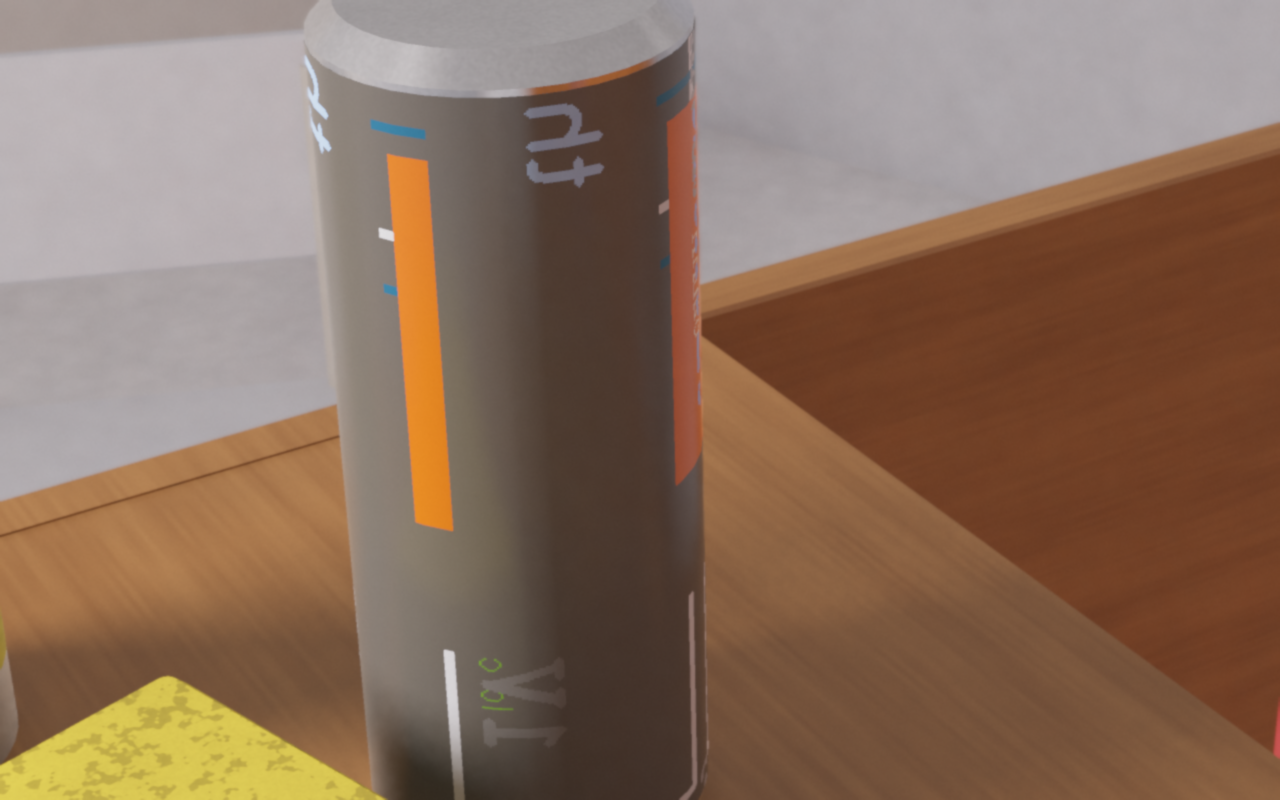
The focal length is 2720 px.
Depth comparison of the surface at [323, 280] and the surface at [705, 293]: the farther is the surface at [323, 280].
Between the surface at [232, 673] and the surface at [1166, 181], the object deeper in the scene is the surface at [1166, 181].
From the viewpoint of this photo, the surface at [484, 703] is 0.392m away.
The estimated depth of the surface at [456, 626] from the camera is 0.386m.
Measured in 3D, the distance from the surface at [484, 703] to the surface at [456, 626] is 0.013m.
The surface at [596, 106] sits 0.350m from the camera.
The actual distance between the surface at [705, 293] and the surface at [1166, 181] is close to 0.120m.
